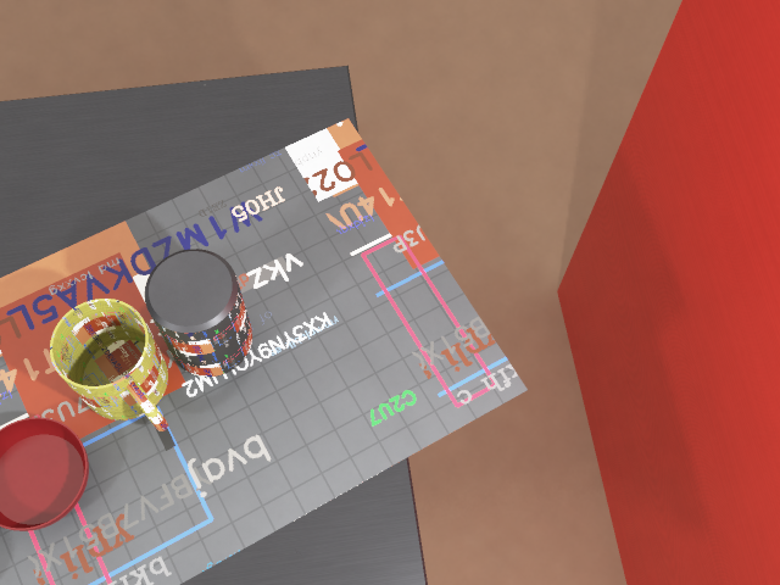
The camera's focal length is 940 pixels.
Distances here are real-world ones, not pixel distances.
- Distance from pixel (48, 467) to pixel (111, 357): 10.6cm
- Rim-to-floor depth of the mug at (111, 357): 8.2cm
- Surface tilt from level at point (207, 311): 0 degrees
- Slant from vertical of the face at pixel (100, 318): 0 degrees
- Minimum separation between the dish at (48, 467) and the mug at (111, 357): 2.4cm
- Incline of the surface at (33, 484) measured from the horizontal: 0 degrees
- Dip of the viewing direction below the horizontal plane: 65 degrees
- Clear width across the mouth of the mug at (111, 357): 7.3cm
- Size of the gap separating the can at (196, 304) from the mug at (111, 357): 0.7cm
